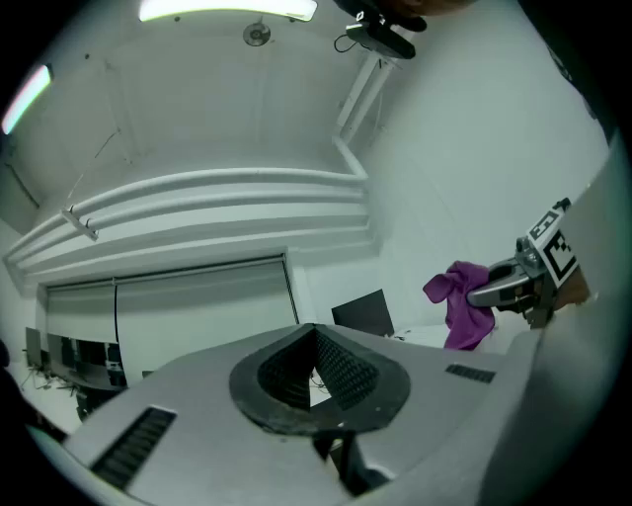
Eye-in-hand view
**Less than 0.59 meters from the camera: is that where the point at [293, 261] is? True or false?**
false

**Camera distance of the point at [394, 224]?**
Depth: 146.3 centimeters.

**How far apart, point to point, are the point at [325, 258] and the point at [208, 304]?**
Somewhere around 110.3 centimeters.

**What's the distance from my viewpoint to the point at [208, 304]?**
Its depth is about 105.0 centimeters.

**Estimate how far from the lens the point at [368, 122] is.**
Approximately 152.5 centimeters.

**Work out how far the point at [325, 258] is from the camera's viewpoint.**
Roughly 137.3 centimeters from the viewpoint.

